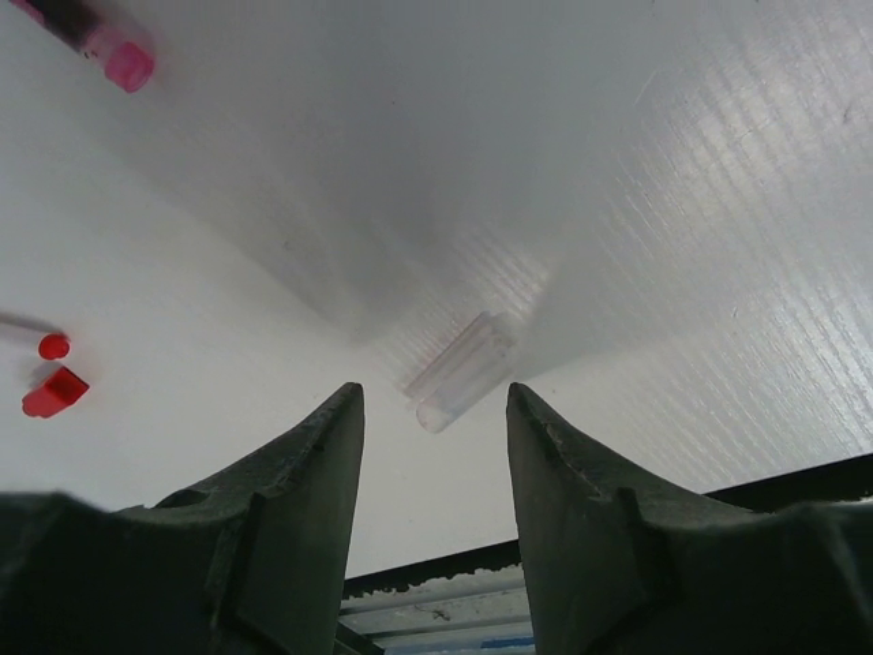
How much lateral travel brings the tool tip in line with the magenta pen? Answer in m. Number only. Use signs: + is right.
-0.071
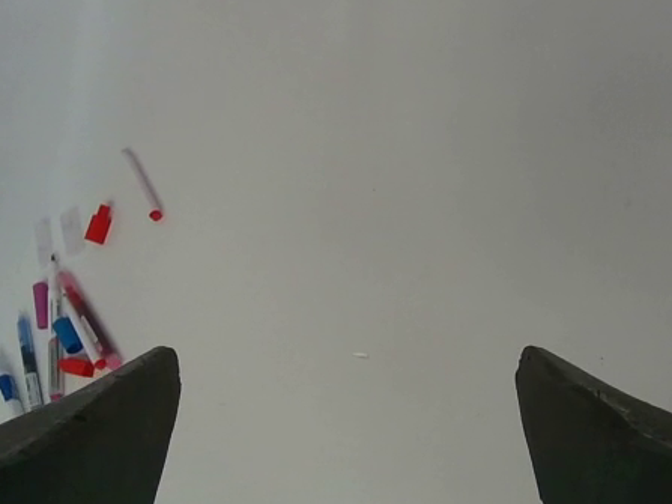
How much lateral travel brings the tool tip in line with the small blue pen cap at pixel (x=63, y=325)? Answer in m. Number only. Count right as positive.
-0.244
